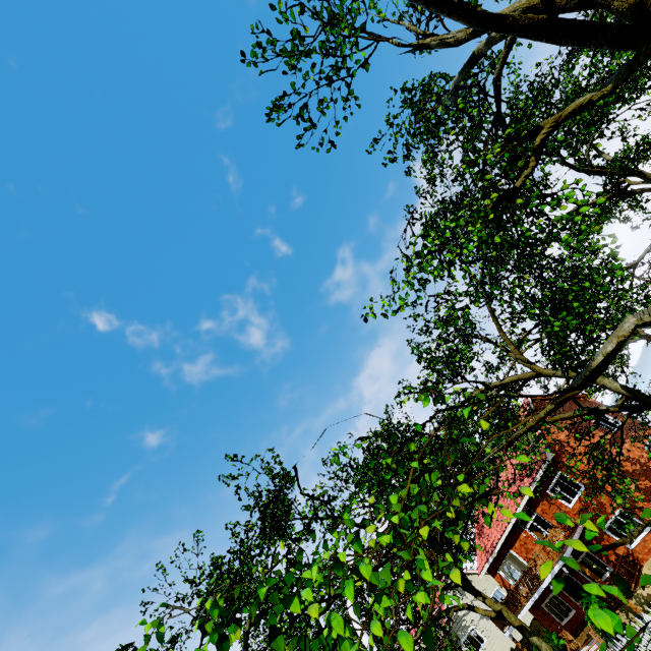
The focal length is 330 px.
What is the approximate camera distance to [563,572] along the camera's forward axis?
2147 centimetres

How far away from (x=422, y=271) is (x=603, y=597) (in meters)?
23.9

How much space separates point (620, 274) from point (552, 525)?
910 inches

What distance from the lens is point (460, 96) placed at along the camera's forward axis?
11164mm

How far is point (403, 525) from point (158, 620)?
87.6 inches

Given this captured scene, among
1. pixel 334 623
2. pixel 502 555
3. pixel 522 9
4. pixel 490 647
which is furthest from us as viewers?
pixel 490 647

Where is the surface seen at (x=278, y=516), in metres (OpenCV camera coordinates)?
(-2.01, 8.10, 13.83)

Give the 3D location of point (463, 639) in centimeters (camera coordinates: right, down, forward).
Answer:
(1213, 2761, 2864)

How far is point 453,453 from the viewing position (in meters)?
3.88

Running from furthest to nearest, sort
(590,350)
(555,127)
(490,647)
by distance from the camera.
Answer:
(490,647) > (590,350) > (555,127)

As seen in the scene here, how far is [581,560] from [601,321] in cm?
1706

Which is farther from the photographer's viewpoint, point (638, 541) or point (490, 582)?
point (490, 582)

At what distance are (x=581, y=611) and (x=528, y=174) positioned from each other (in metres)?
29.3

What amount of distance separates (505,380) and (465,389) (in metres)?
13.4

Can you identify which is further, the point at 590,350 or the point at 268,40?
the point at 590,350

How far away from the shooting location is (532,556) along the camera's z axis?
2288 centimetres

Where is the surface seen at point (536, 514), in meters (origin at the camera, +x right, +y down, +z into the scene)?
(14.27, 12.75, 22.00)

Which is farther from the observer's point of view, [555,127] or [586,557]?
[586,557]

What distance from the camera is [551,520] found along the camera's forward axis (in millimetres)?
21266

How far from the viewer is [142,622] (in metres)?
2.89

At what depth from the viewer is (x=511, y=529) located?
2367cm

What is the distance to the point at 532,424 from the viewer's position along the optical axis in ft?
10.9

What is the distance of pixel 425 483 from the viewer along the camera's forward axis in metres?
3.25
